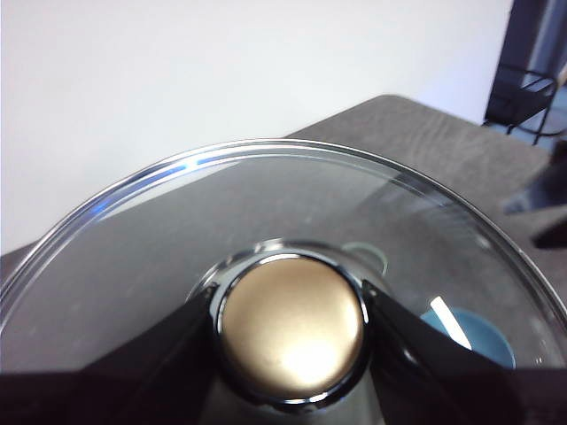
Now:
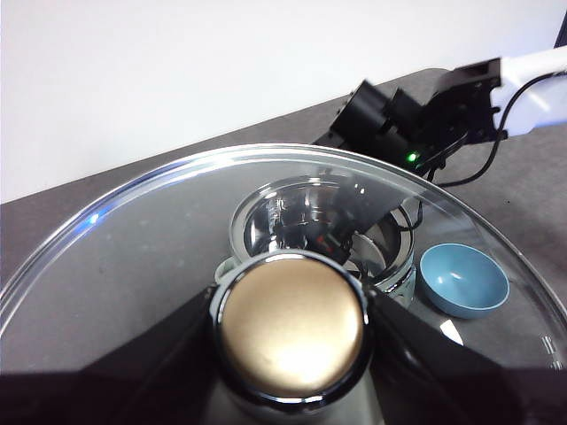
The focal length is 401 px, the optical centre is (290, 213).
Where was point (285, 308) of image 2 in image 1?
moved
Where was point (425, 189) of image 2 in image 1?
moved
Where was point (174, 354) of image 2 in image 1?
on the gripper
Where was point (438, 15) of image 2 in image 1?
[388, 43]
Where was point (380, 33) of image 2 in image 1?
[331, 65]
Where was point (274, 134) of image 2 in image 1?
hidden
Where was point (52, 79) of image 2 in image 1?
out of view
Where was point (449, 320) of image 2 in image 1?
hidden
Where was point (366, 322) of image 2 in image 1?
on the gripper
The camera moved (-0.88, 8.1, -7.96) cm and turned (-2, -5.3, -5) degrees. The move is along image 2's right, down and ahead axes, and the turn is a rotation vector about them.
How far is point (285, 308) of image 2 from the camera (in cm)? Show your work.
Same point in image 1: it moved, so can't triangulate
Depth: about 10.0 cm
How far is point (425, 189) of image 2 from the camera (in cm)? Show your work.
Same point in image 1: it moved, so can't triangulate
Depth: about 19.7 cm
